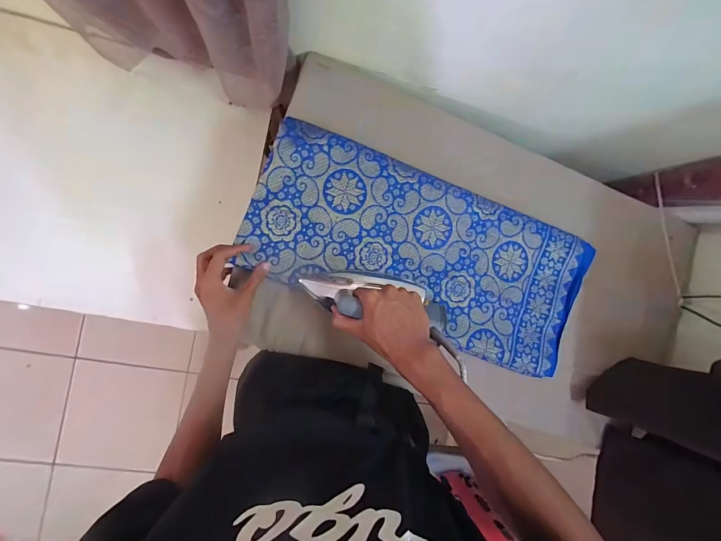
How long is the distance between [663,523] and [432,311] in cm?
53.0

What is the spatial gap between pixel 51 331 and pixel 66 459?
20.68 inches

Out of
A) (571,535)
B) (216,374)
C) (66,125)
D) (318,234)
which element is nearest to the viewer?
(571,535)

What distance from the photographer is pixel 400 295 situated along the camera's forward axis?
423 millimetres

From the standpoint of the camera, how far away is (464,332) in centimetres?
54.9

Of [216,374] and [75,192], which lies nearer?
[216,374]

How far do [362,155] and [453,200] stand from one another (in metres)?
0.166

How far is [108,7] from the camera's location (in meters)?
0.448

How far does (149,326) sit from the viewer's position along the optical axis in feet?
4.741

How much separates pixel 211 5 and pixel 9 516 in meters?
2.006

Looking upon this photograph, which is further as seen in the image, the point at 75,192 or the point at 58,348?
the point at 58,348

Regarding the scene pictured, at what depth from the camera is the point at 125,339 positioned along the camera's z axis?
138.8 cm

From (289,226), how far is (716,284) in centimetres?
78.9

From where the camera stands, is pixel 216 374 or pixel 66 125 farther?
pixel 66 125

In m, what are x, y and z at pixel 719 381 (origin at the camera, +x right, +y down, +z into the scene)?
(0.459, 0.142, 0.416)

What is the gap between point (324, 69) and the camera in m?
0.525

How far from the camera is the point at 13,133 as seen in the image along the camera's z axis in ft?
1.857

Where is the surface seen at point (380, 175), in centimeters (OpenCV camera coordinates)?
(3.2, -15.0, 51.6)

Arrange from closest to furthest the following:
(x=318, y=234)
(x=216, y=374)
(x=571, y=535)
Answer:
(x=571, y=535), (x=216, y=374), (x=318, y=234)

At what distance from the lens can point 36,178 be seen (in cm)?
59.3

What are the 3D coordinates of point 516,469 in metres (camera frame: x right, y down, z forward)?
(0.156, 0.199, 0.326)

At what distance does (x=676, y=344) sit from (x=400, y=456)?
0.685 meters

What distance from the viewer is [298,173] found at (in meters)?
0.499
